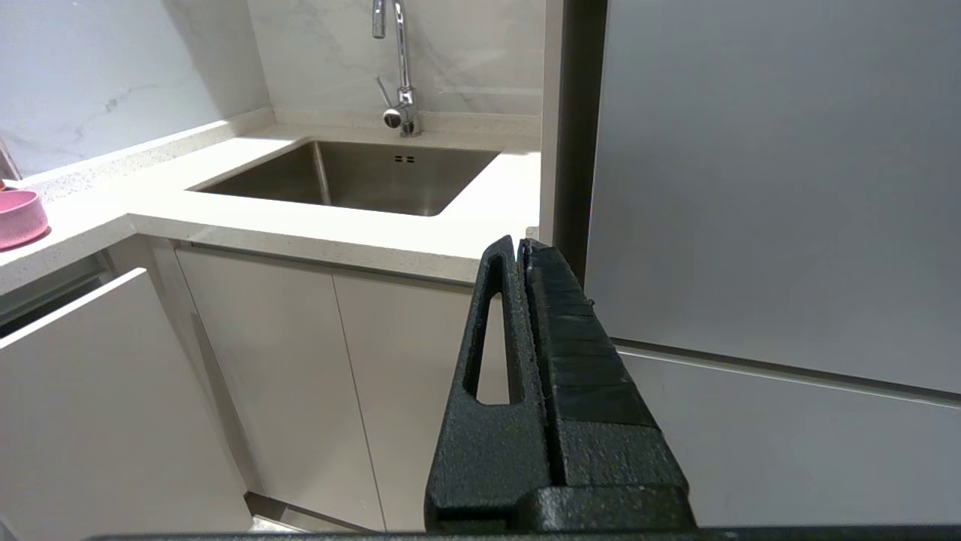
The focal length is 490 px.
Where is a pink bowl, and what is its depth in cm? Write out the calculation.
Position in the image: (25, 228)
Endpoints: (24, 190), (24, 243)
Size in pixels = 243 − 190 = 53 px
Actual size ≈ 7.3 cm
Distance from the camera = focal length × actual size ÷ size in pixels = 490 × 7.3 ÷ 53 = 67.5 cm
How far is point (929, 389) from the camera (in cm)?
44.8
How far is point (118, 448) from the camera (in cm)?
75.7
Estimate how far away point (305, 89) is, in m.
1.257
